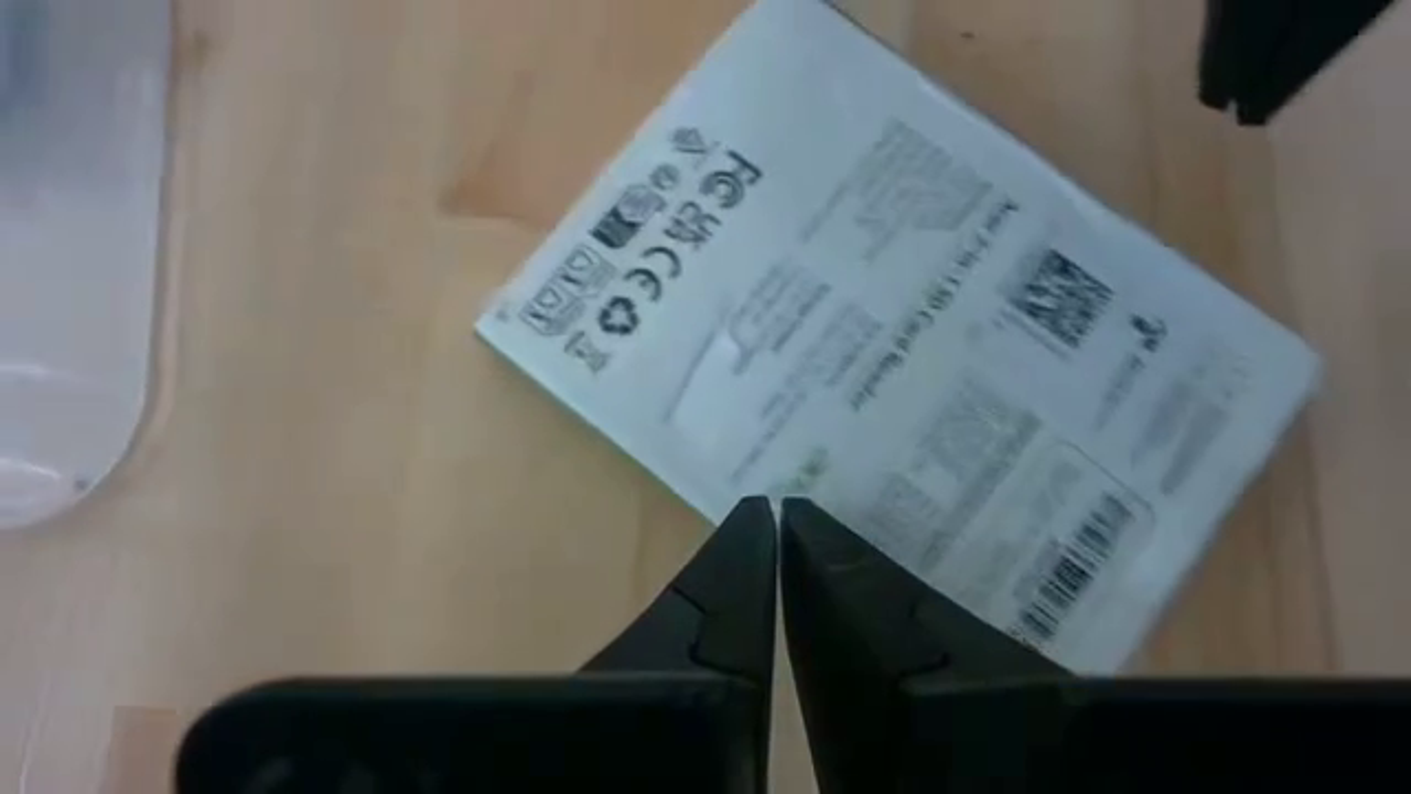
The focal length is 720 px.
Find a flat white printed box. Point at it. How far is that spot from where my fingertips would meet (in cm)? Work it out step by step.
Where the fingertips would meet: at (778, 529), depth ≈ 11.0 cm
Flat white printed box: at (902, 376), depth ≈ 11.4 cm
Ahead = object depth - fingertip depth = 11.4 - 11.0 = 0.4 cm
Right of the fingertips ≈ 2.0 cm
Down from the fingertips ≈ -2.4 cm
Distance = √(ahead² + right² + down²) = √(0.4² + 2.0² + (-2.4)²) = 3.1 cm
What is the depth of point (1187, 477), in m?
0.113
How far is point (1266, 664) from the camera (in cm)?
12.7
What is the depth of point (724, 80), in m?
0.124
